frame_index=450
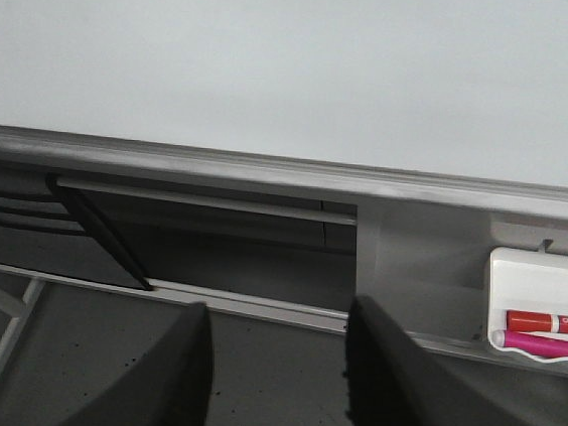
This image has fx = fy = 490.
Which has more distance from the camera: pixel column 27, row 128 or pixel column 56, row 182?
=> Pixel column 56, row 182.
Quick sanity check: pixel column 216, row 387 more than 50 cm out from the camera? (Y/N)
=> Y.
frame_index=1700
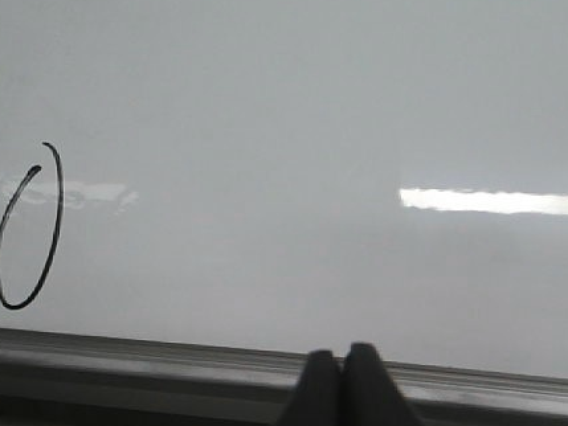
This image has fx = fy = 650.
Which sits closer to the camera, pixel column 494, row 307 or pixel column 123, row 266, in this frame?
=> Pixel column 494, row 307.
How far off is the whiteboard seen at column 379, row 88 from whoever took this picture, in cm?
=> 33.1 cm.
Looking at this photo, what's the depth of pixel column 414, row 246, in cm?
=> 32.6 cm.
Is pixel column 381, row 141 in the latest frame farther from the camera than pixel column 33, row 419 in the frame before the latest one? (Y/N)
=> N.
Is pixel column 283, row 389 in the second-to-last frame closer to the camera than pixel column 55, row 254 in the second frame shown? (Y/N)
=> N.
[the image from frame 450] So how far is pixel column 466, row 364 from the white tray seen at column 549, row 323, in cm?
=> 69.1 cm.
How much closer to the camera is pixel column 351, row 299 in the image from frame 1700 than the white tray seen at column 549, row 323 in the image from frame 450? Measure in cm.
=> 5.6 cm.
